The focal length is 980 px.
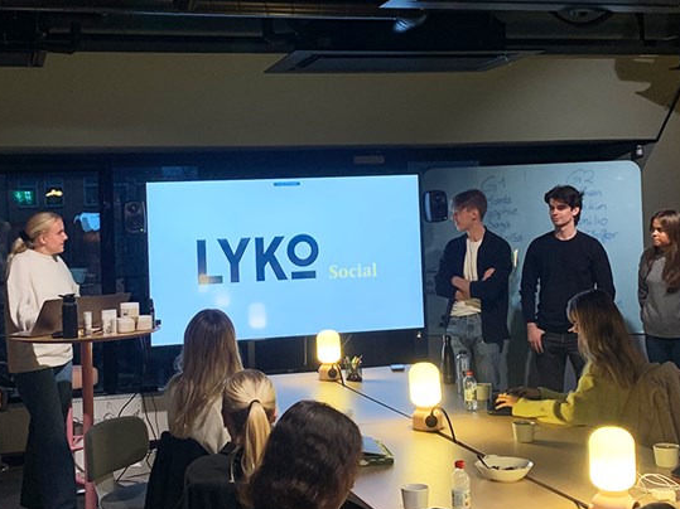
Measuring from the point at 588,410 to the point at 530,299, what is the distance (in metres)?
2.20

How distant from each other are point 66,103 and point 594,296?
3.82 meters

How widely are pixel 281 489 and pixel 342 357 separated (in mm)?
3316

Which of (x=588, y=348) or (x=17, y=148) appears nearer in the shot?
(x=588, y=348)

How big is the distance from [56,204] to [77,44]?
1.45 metres

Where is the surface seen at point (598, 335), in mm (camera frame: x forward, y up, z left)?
(3474, -287, -913)

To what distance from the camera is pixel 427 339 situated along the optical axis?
6.95 metres

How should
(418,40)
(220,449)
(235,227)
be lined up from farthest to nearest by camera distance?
(235,227)
(418,40)
(220,449)

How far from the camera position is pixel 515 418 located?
383cm

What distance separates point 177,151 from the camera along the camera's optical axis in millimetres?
6483

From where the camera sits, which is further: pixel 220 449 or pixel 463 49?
pixel 463 49

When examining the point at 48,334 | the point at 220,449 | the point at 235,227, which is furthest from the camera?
the point at 235,227

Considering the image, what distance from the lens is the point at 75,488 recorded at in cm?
501

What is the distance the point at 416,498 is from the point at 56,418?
9.09 feet

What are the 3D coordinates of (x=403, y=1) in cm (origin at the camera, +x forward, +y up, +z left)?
(368, 95, -24)

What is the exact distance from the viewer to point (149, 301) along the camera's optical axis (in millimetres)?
5822

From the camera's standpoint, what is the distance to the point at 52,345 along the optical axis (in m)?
4.95

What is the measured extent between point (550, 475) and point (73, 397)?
13.4 ft

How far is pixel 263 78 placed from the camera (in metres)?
6.45

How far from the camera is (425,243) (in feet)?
22.6

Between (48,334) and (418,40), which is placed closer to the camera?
(48,334)

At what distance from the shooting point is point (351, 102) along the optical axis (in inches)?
261

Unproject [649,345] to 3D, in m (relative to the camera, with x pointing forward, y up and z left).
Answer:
(5.78, -0.54, -1.81)
